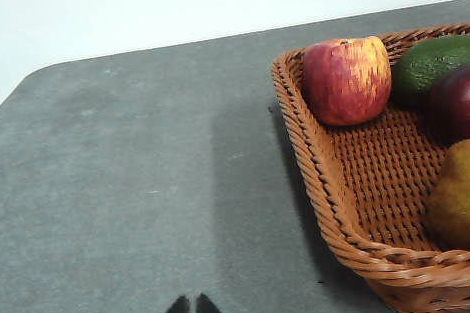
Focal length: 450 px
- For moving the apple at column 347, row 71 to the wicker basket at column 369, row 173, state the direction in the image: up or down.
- down
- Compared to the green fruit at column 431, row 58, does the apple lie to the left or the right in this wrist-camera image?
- left
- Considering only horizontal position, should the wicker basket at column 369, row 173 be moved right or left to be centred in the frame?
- left
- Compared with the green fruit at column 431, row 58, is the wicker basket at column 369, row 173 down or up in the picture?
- down
